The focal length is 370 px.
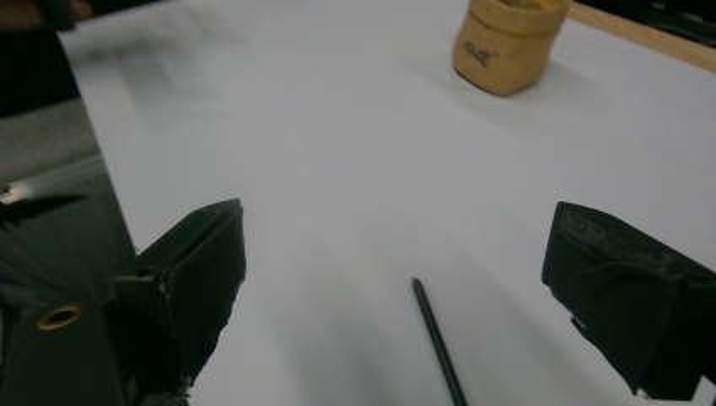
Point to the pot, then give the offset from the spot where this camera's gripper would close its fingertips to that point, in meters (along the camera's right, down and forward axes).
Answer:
(507,44), offset (0.114, -0.137, 0.184)

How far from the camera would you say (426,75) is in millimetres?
359

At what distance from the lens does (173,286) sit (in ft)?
0.207

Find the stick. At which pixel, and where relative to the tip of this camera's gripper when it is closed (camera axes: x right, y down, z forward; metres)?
(439,340), offset (0.035, 0.063, 0.079)

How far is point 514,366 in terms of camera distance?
18.4 centimetres

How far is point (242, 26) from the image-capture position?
1.461ft

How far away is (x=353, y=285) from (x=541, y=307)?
4.16 inches

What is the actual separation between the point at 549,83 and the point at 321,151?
226 millimetres

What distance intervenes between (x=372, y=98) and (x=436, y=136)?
0.247 ft

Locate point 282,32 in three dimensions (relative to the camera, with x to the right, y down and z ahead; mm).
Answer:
(-86, -200, 428)

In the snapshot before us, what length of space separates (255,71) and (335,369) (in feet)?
0.997

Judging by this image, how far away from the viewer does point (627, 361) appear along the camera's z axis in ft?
0.232

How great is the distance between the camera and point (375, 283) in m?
0.217

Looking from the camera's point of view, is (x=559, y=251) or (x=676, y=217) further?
(x=676, y=217)

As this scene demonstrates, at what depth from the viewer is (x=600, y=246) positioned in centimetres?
7.6

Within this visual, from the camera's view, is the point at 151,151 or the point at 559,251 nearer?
the point at 559,251

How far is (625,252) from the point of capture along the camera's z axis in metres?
0.071

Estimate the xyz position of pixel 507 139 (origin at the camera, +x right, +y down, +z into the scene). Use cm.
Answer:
(12.1, -5.2, 29.4)

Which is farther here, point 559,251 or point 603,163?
point 603,163
